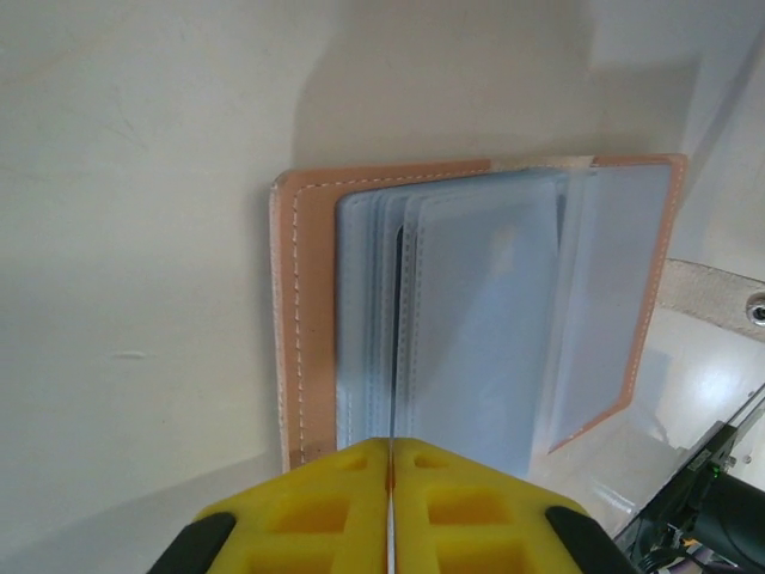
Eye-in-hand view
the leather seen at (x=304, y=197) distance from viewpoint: 3 inches
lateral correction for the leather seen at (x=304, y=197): left
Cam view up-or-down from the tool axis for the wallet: up
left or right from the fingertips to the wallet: right
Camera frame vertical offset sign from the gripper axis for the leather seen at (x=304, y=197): up
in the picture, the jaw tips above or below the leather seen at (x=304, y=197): below
